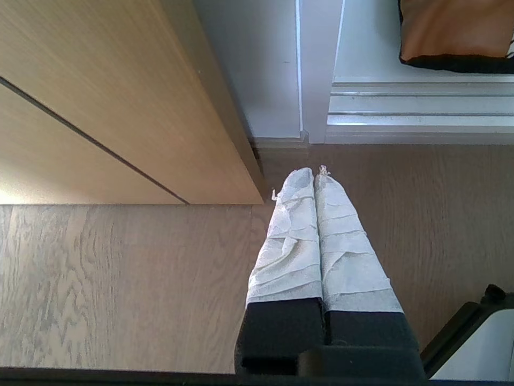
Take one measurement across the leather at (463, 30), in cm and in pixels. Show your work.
Actual size ≈ 18.2 cm
Endpoints: (402, 30), (513, 30)
Size in the image = 513 − 402 = 111 px
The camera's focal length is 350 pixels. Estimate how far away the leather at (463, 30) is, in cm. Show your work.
Distance = focal length × actual size ÷ size in the image = 350 × 18.2 ÷ 111 = 57.4 cm
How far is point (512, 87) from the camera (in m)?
0.67
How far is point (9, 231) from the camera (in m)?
0.73
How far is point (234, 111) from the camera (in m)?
0.39
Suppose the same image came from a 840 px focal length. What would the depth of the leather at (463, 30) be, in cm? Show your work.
Distance = focal length × actual size ÷ size in the image = 840 × 18.2 ÷ 111 = 137.7 cm
